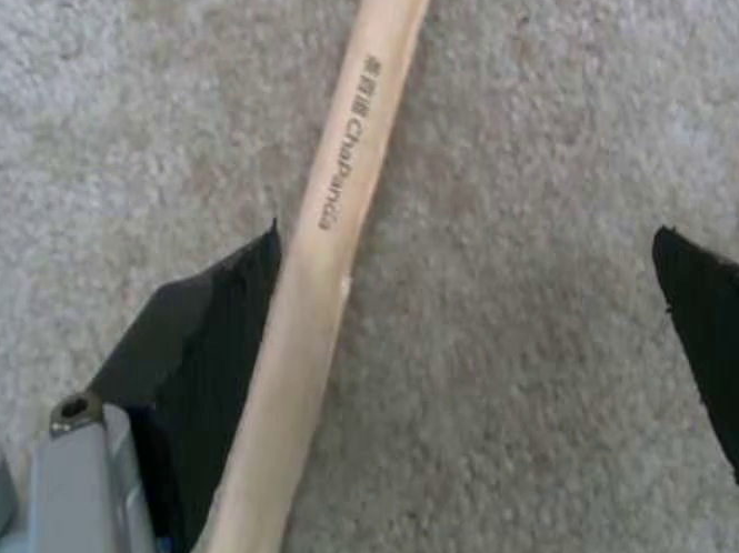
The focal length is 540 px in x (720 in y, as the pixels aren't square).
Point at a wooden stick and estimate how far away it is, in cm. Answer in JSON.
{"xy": [268, 454], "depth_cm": 12.7}
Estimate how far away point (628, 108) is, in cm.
14.2
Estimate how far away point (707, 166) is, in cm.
13.9
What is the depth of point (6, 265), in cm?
14.6
